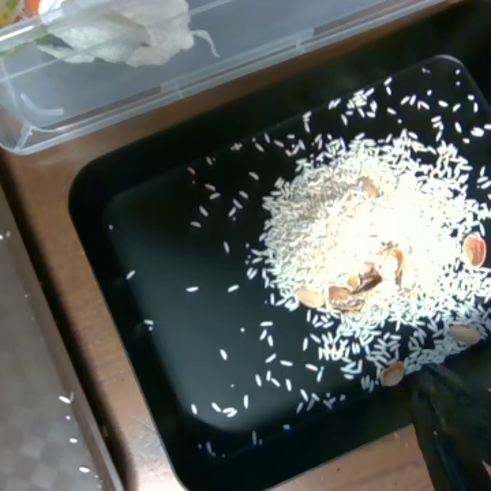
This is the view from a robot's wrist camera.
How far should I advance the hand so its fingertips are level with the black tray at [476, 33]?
About 21.6 centimetres
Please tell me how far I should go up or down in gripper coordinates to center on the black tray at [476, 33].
Up: 7.7 centimetres
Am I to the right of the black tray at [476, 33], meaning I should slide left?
No
